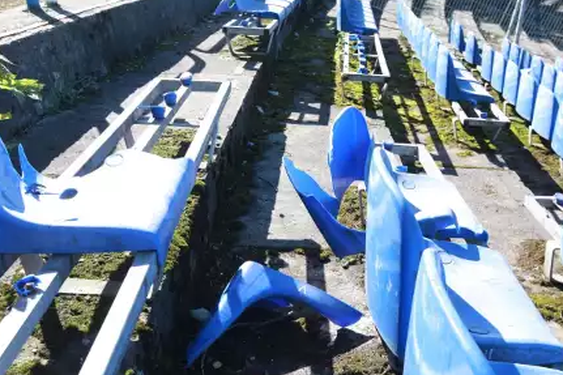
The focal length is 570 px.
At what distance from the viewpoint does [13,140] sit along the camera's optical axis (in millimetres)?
4156

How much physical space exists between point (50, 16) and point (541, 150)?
17.3 feet

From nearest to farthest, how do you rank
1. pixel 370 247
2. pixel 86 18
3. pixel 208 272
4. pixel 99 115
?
pixel 370 247 → pixel 208 272 → pixel 99 115 → pixel 86 18

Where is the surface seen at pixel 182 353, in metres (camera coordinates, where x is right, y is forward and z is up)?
(-0.51, 2.89, -0.85)

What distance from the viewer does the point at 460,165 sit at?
18.7 feet

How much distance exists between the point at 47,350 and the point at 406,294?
4.68ft

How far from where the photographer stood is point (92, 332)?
7.62 feet

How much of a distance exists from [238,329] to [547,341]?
1.60m

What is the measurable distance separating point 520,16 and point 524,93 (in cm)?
417

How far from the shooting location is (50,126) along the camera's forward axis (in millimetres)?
4539

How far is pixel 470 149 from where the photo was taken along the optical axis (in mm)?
6137

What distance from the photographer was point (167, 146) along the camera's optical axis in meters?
4.17

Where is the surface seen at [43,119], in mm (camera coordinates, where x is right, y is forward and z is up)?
(-1893, 4673, 535)

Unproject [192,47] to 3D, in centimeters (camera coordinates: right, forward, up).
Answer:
(-121, 800, 191)

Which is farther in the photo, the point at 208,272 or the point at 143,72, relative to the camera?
the point at 143,72

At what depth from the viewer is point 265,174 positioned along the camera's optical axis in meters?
5.14

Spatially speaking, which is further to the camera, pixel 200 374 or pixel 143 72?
pixel 143 72

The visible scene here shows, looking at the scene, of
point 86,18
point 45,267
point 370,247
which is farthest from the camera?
point 86,18

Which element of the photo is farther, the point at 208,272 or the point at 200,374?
the point at 208,272

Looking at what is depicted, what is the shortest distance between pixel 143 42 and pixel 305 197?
4662mm

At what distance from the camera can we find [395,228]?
2.26 m

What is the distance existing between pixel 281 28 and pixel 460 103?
145 inches

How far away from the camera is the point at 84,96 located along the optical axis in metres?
5.38
